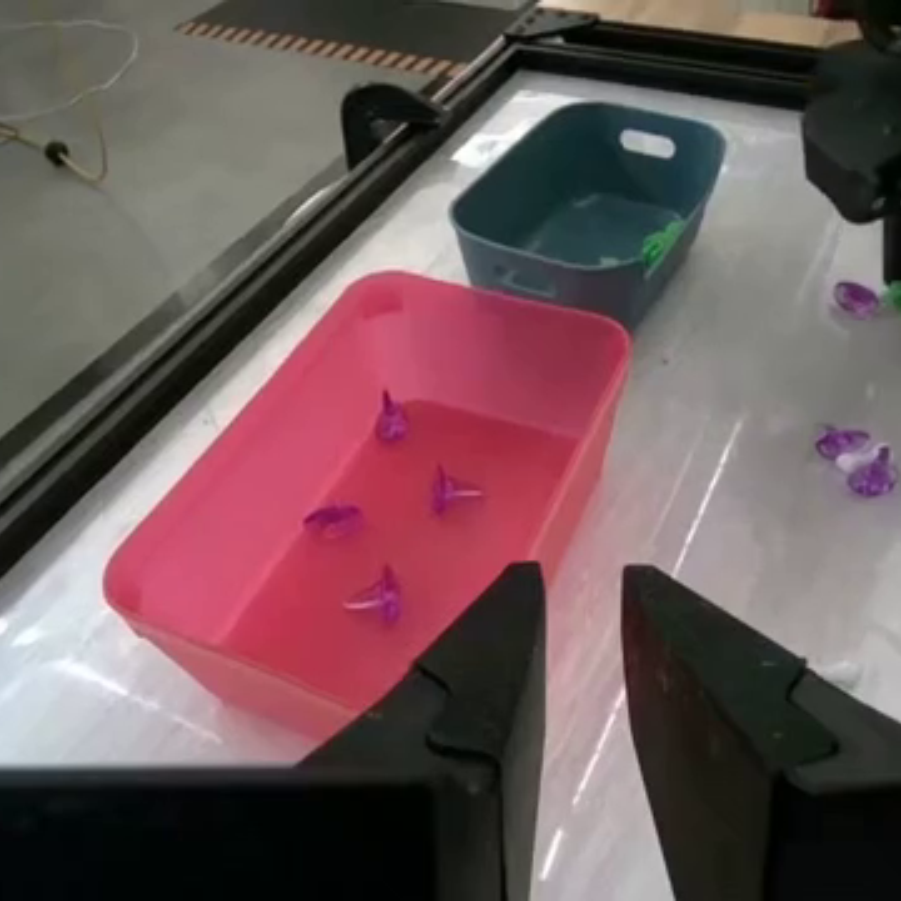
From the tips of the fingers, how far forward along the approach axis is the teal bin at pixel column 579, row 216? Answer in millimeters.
409 millimeters.

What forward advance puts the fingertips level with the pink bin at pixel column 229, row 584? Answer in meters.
0.177 meters.

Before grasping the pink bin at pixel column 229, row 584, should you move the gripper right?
No.

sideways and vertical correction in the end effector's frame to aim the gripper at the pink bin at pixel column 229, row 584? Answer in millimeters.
Left by 118 millimeters and down by 96 millimeters.

